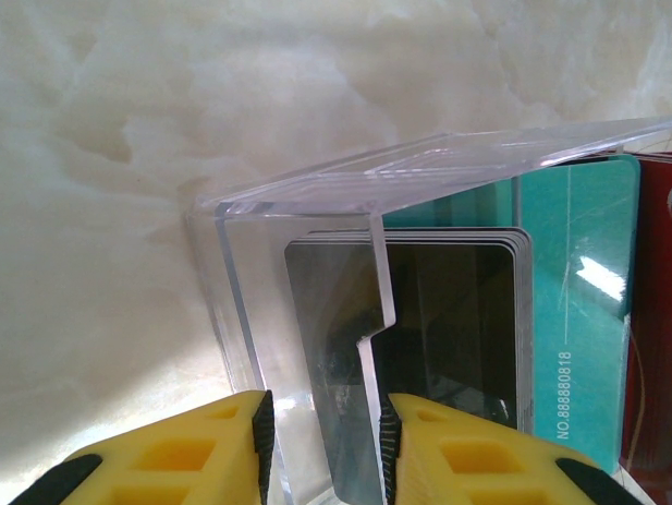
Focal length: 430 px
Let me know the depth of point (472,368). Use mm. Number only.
93
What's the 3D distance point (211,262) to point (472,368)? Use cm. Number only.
7
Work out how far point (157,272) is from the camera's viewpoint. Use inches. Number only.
4
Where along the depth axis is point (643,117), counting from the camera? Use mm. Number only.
243
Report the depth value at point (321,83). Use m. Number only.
0.12
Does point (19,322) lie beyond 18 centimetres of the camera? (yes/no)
No.
